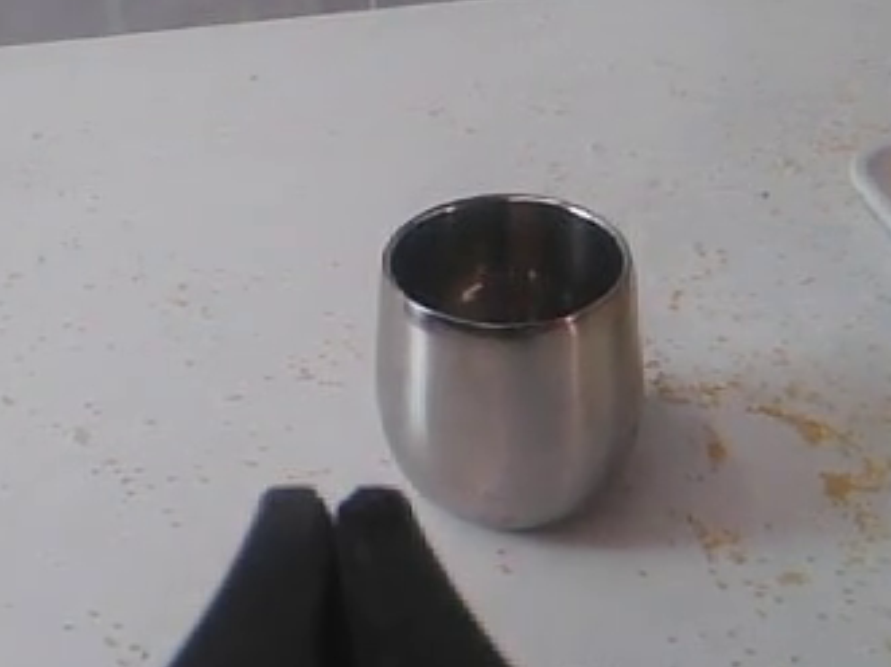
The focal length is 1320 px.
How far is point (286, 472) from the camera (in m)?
0.40
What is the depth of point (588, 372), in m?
0.34
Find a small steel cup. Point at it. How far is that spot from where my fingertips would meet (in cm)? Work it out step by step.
Where the fingertips would meet: pixel (332, 584), depth ≈ 12.0 cm
Small steel cup: pixel (507, 302), depth ≈ 39.2 cm
Ahead = object depth − fingertip depth = 39.2 − 12.0 = 27.2 cm
Right of the fingertips ≈ 5.6 cm
Down from the fingertips ≈ -1.1 cm
Straight-line distance = √(ahead² + right² + down²) = √(27.2² + 5.6² + (-1.1)²) = 27.8 cm
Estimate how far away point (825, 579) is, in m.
0.35
